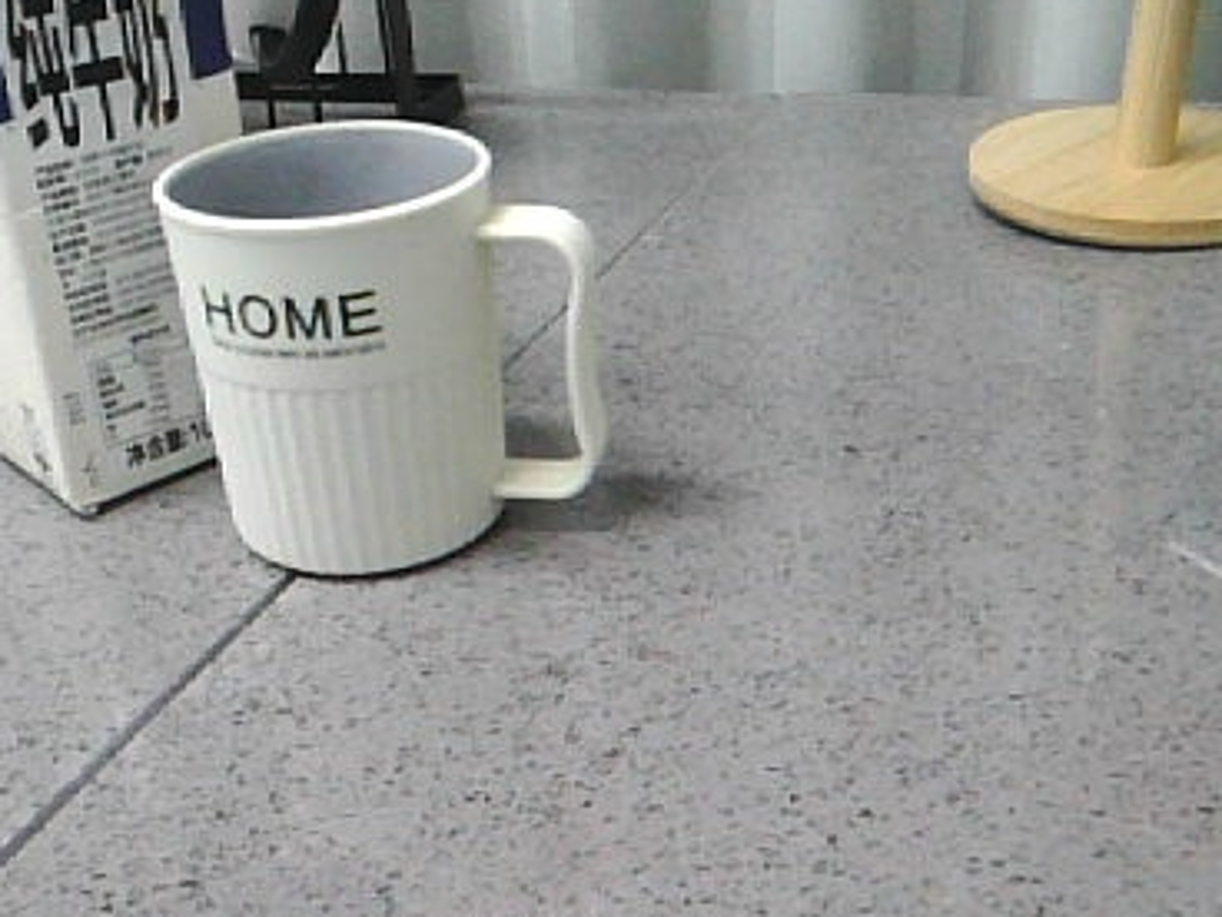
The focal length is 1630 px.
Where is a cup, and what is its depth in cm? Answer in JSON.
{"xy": [333, 244], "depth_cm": 36.9}
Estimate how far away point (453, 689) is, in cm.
38.1
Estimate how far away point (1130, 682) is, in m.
0.364
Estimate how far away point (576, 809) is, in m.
0.342
